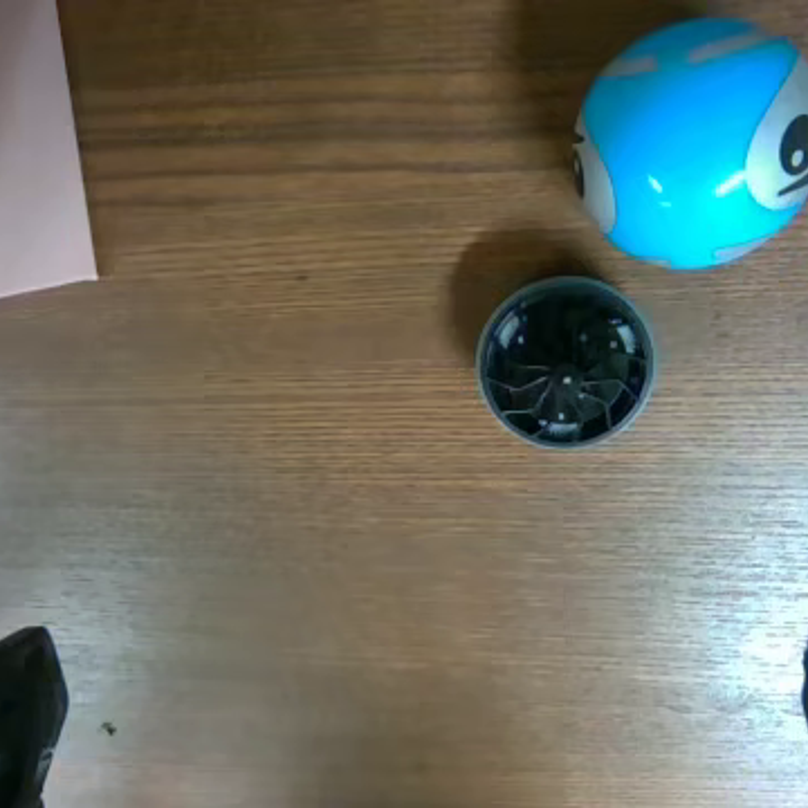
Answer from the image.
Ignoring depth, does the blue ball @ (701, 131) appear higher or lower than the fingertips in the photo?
Higher.

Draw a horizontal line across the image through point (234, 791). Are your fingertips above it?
Yes.

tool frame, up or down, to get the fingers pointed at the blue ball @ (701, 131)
Up.

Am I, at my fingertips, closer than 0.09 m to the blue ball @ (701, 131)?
No.

